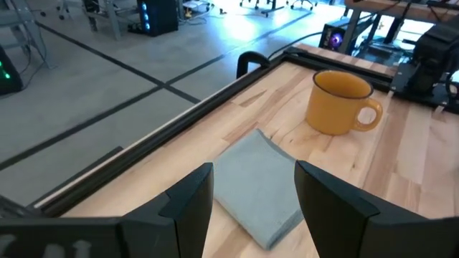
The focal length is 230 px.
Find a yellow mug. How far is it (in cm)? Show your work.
Location: (333, 117)
Edges: (340, 134), (351, 74)
Span in pixels = sqrt((351 - 340)**2 + (134 - 74)**2) = 61 px
True span ~ 12.7 cm
Distance from the camera = focal length * true span / span in pixels = 230 * 12.7 / 61 = 47.9 cm
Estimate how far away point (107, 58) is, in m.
2.80
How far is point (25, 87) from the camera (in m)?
2.23
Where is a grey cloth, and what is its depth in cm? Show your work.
Location: (254, 186)
Edges: (227, 149), (297, 223)
Span in pixels = sqrt((297 - 227)**2 + (223 - 149)**2) = 102 px
True span ~ 15.9 cm
Distance from the camera = focal length * true span / span in pixels = 230 * 15.9 / 102 = 35.9 cm
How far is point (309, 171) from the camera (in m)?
0.09
